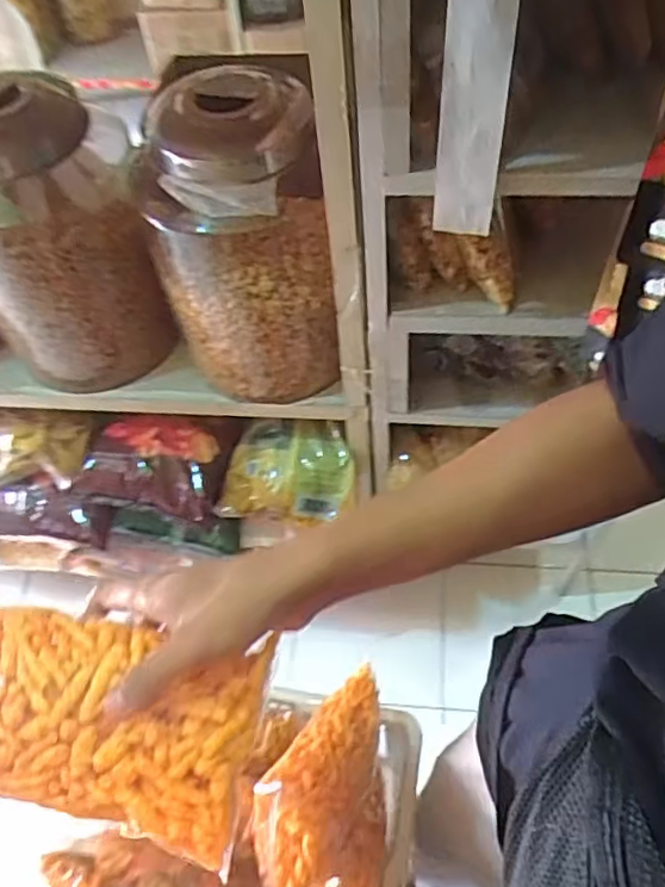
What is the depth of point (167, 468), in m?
1.01
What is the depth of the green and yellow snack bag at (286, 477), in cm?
104.9
